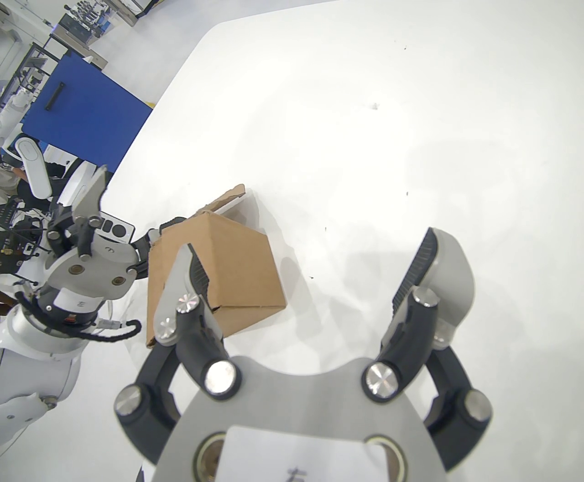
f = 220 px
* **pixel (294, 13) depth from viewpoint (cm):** 35
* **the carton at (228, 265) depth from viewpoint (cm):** 17
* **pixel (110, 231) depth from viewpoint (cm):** 27
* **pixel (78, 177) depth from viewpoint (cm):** 182
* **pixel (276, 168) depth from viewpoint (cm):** 26
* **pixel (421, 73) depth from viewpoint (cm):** 22
